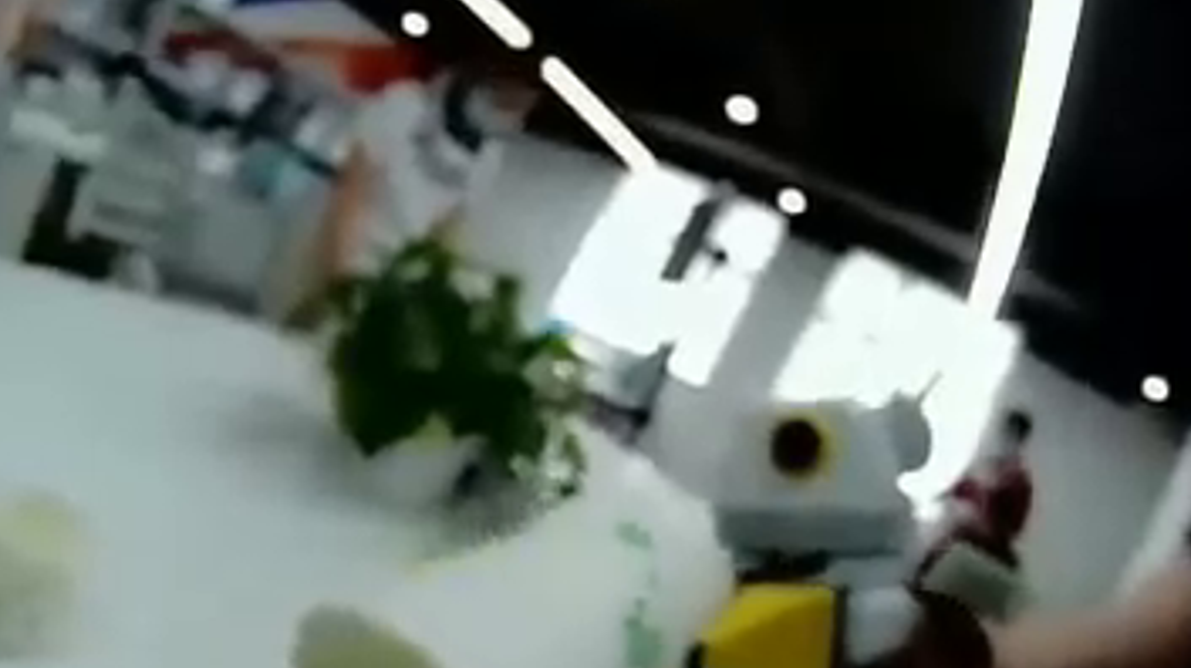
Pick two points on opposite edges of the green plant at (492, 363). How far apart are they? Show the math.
True size ~ 30.5 cm
Edges: (336, 336), (579, 378)
Size in pixels = sqrt((579 - 336)**2 + (378 - 336)**2) = 247 px
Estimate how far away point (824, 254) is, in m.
5.11
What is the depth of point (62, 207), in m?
2.25
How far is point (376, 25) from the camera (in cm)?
509.8
